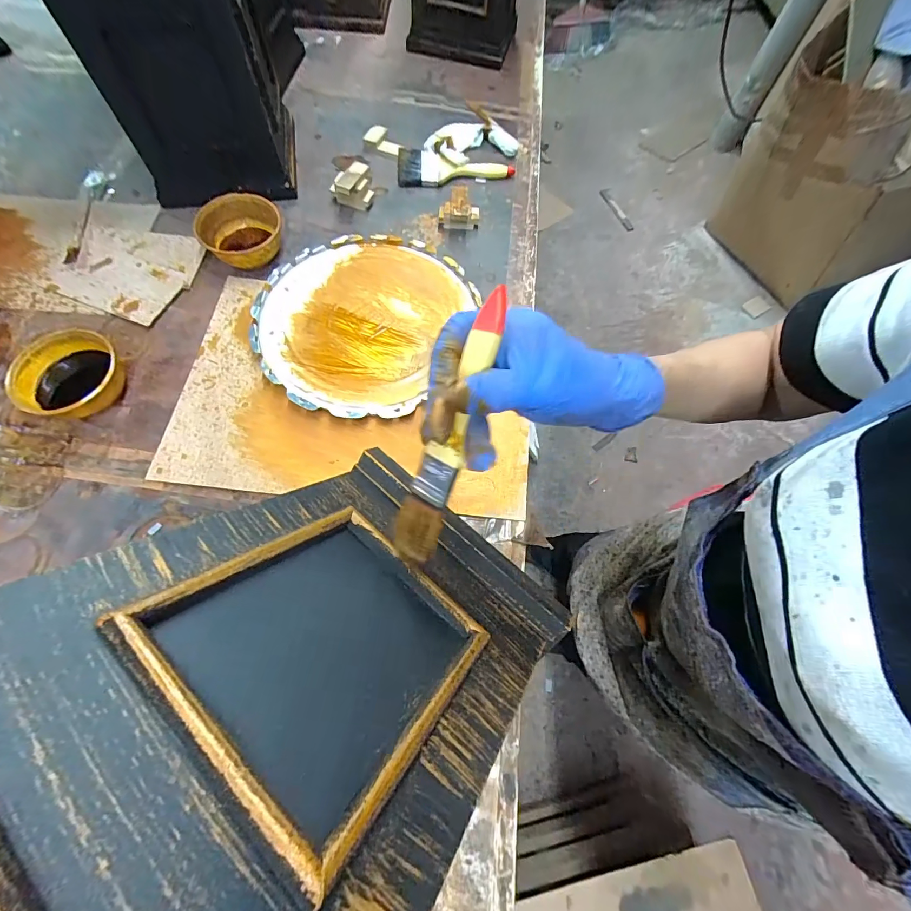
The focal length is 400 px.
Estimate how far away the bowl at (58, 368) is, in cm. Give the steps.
Opposite edges: (4, 378), (126, 378)
Actual size across the view ≈ 15.0 cm
Size in the image = 126 - 4 = 122 px
Distance from the camera = focal length × actual size / size in the image = 400 × 15.0 / 122 = 49.2 cm
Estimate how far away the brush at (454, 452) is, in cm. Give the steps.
Opposite edges: (507, 295), (402, 561)
Actual size across the view ≈ 15.6 cm
Size in the image = √((507 - 402)² + (561 - 295)²) = 286 px
Distance from the camera = focal length × actual size / size in the image = 400 × 15.6 / 286 = 21.8 cm
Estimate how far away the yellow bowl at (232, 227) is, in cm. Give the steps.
Opposite edges: (193, 228), (282, 228)
Actual size across the view ≈ 13.0 cm
Size in the image = 282 - 193 = 89 px
Distance from the camera = focal length × actual size / size in the image = 400 × 13.0 / 89 = 58.4 cm
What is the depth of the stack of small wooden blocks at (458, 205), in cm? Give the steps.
Opposite edges: (458, 185), (458, 230)
Actual size across the view ≈ 7.2 cm
Size in the image = 230 - 185 = 45 px
Distance from the camera = focal length × actual size / size in the image = 400 × 7.2 / 45 = 64.0 cm
